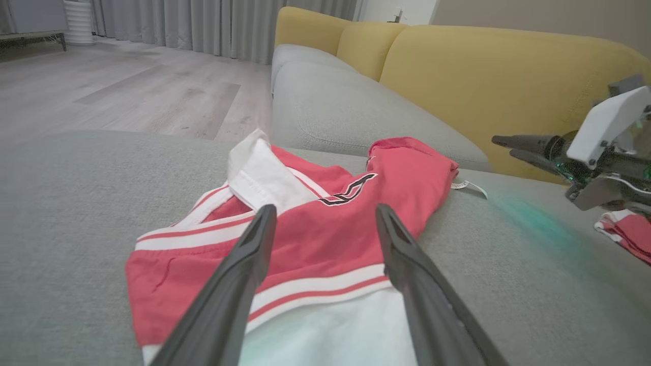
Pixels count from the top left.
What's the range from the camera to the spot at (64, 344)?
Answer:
About 112 millimetres
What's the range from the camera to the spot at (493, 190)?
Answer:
About 356 millimetres
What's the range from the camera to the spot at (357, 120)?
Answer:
About 605 millimetres
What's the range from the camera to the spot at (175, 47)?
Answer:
About 2888 millimetres
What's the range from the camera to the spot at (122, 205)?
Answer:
About 195 millimetres
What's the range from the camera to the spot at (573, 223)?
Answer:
About 323 millimetres
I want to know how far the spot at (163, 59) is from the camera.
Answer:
About 2302 millimetres
